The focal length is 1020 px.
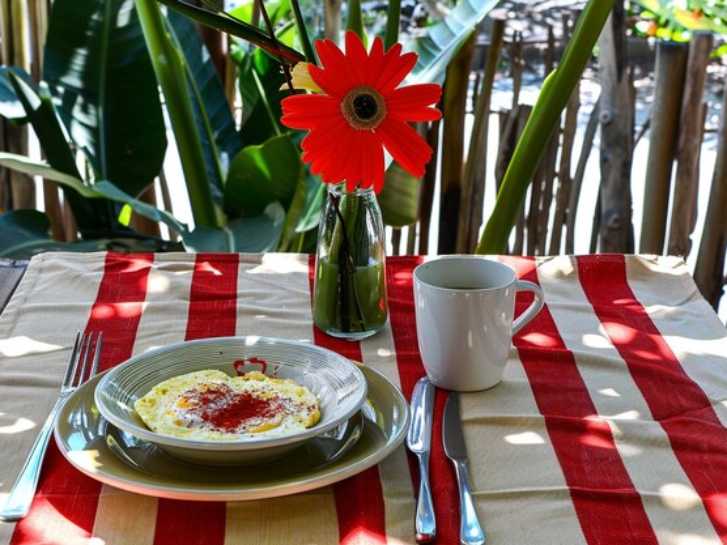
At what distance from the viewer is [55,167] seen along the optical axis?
7.19 ft

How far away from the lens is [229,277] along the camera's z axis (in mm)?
1284

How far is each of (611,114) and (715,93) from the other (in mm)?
2467

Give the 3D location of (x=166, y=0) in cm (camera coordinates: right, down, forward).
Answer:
(-19, -27, 100)

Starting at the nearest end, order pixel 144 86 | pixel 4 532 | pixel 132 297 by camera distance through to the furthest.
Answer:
1. pixel 4 532
2. pixel 132 297
3. pixel 144 86

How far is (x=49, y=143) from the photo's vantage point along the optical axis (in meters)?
2.16

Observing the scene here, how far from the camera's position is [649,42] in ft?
14.8

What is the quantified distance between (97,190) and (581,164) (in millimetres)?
1110

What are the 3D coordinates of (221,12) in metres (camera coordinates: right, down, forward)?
(-0.14, -0.25, 0.99)

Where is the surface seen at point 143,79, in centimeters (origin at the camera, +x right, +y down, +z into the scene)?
(-47, -41, 219)

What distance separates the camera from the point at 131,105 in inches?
86.3

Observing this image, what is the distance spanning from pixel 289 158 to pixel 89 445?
3.52 ft

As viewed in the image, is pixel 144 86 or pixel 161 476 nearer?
pixel 161 476

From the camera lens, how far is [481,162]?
2.40m

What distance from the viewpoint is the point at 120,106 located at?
2.19 metres

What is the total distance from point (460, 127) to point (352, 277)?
1.27m

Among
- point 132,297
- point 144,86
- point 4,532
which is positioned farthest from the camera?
point 144,86

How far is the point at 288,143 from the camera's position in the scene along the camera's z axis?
182 centimetres

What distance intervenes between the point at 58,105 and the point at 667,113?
1320 mm

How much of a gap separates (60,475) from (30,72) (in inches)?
74.0

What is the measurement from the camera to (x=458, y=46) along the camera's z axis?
1948mm

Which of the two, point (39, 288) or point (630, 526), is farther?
point (39, 288)
